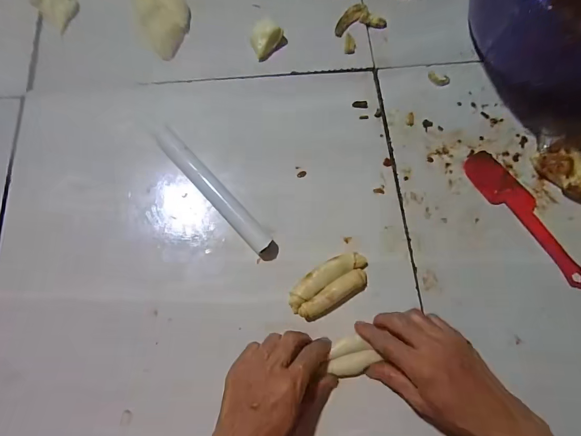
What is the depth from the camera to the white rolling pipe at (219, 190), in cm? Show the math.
Edge pixels: (157, 131), (275, 257)
True span across the line of sight ≈ 21.5 cm
Span in the image = √((275 - 157)² + (257 - 131)²) = 173 px
Focal length ≈ 320 px
Distance from the camera = focal length · true span / span in the image = 320 · 21.5 / 173 = 39.8 cm
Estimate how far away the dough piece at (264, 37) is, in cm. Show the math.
Edge pixels: (282, 28), (257, 58)
True span across the line of sight ≈ 5.7 cm
Span in the image = √((282 - 257)² + (58 - 28)²) = 39 px
Distance from the camera = focal length · true span / span in the image = 320 · 5.7 / 39 = 46.8 cm
